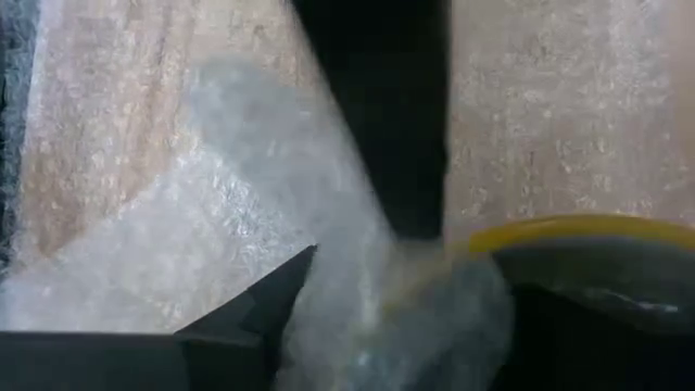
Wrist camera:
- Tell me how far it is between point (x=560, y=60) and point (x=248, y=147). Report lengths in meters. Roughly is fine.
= 0.15
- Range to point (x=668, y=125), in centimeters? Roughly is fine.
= 16
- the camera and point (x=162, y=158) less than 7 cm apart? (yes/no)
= No.
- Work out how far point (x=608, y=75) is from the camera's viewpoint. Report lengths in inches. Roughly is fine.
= 6
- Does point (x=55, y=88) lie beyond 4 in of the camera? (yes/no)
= Yes.
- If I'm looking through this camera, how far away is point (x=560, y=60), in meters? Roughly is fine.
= 0.17
